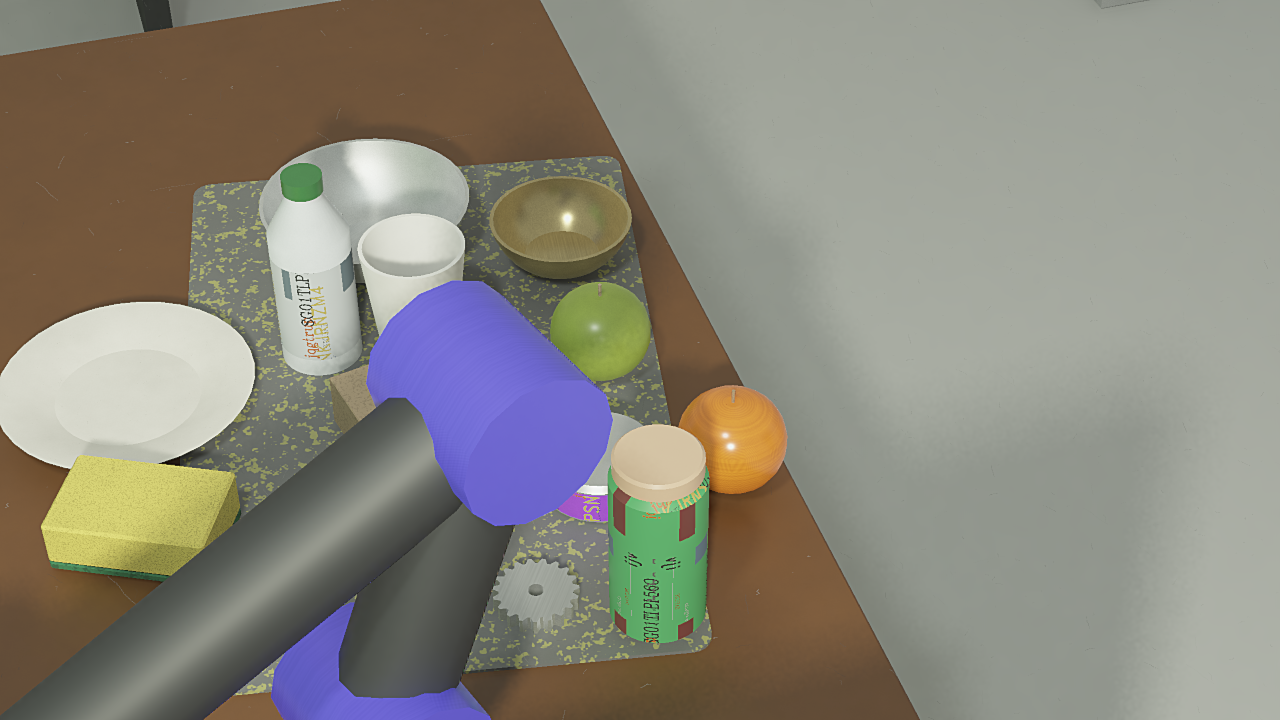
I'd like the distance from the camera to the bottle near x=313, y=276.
1.61m
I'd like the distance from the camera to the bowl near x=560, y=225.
1.80m
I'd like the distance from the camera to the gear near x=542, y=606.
1.48m
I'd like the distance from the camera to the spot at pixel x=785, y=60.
3.34m
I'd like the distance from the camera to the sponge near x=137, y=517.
1.50m
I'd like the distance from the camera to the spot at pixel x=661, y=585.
1.42m
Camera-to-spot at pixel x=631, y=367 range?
1.64m
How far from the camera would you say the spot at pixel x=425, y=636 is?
1.14m
